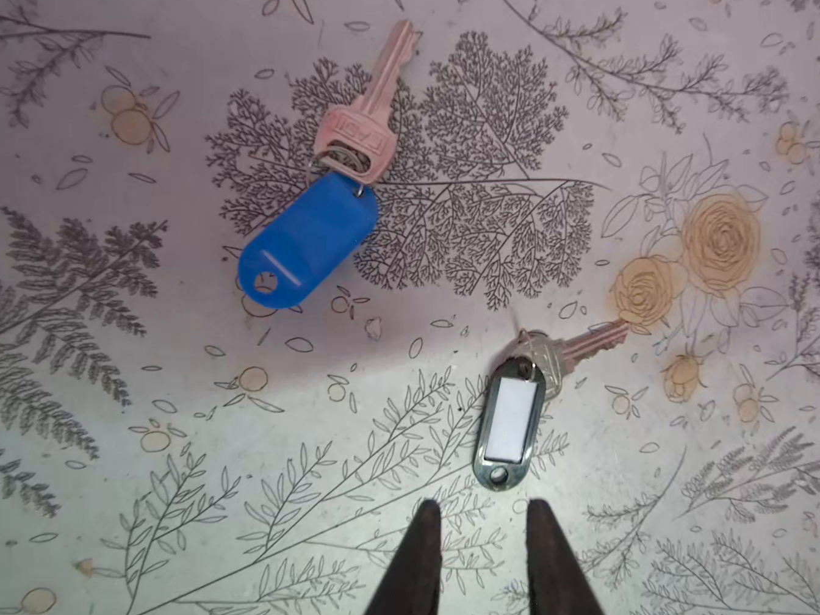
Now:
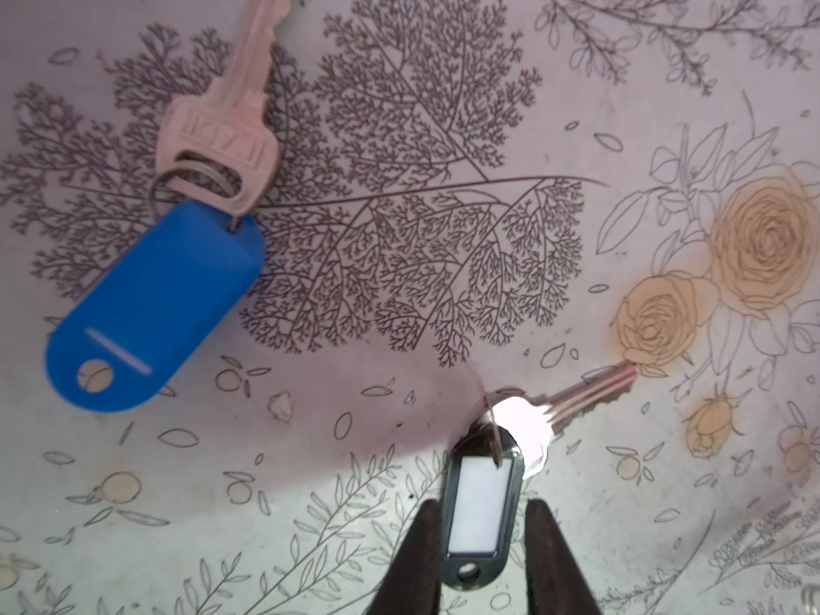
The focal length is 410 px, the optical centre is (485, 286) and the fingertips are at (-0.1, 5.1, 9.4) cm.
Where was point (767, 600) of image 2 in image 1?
[728, 531]
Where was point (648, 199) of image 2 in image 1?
[638, 202]
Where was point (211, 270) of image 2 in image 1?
[344, 220]
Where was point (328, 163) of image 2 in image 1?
[424, 157]
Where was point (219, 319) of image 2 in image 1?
[346, 255]
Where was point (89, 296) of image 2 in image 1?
[264, 229]
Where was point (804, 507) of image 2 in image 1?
[755, 453]
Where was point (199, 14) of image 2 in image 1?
[352, 54]
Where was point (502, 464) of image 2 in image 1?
[530, 385]
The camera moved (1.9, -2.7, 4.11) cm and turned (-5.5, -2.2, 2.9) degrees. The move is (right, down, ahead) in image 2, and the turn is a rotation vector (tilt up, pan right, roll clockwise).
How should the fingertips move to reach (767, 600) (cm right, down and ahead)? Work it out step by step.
Match in image 1: (728, 531)
Lens distortion: small
With the camera's turn undone = (728, 531) rotated by (5.5, 2.2, -2.9) degrees = (748, 473)
Parallax in y = 473 - 600 = -127 px
Pixels from centre = 473 - 286 = 187 px
Depth = (focal length · move down - pixels from centre · move ahead) / parallax = (410 · (-2.7) - 187 · 4.11) / (-127) = (-1107 - 768.57) / (-127) = -1875.57 / (-127) = 14.8 cm
Right of the camera ≈ 10.2 cm
Down from the camera ≈ 10.6 cm
From the fingertips = (right, down, depth) - fingertips = (10.2, 10.6, 14.8) - (-0.1, 5.1, 9.4) = (10.3, 5.5, 5.4) cm
Would the fingertips close on that exact spot? no
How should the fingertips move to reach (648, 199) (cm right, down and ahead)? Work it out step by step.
Match in image 1: (638, 202)
Lens distortion: small
With the camera's turn undone = (638, 202) rotated by (5.5, 2.2, -2.9) degrees = (655, 150)
Parallax in y = 150 - 199 = -49 px
Pixels from centre = 150 - 286 = -136 px
Depth = (focal length · move down - pixels from centre · move ahead) / parallax = (410 · (-2.7) - (-136) · 4.11) / (-49) = (-1107 - (-558.96)) / (-49) = -548.04 / (-49) = 11.2 cm
Right of the camera ≈ 4.4 cm
Down from the camera ≈ -2.2 cm
From the fingertips = (right, down, depth) - fingertips = (4.4, -2.2, 11.2) - (-0.1, 5.1, 9.4) = (4.5, -7.3, 1.8) cm
Would the fingertips close on that exact spot? no
